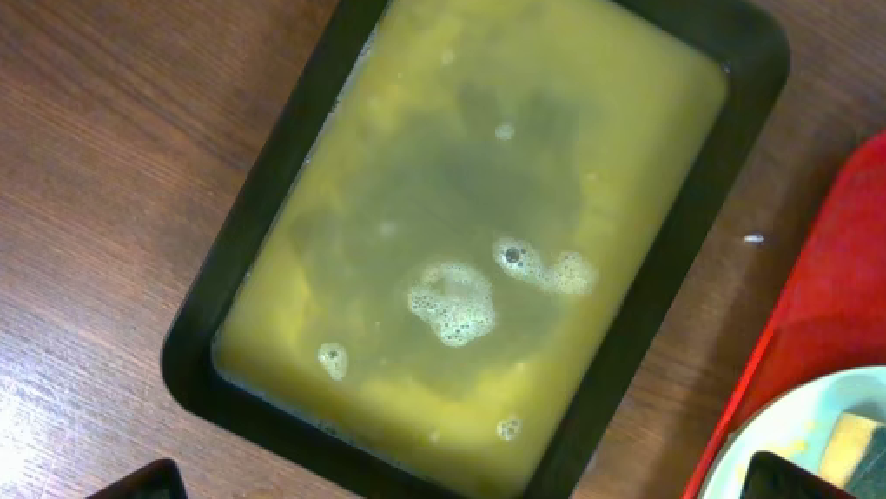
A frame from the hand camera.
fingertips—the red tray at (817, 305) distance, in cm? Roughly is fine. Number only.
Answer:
27
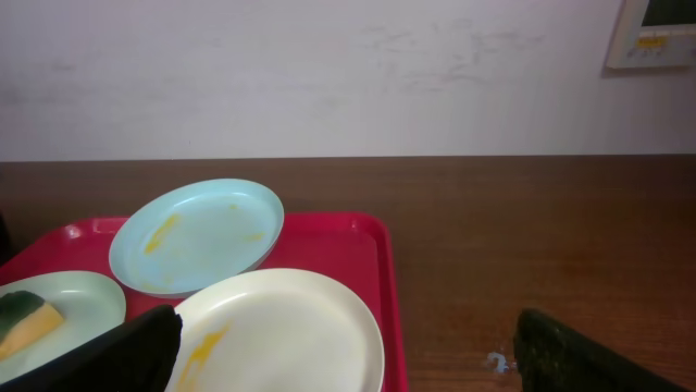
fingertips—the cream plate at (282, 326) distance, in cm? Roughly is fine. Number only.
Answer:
23
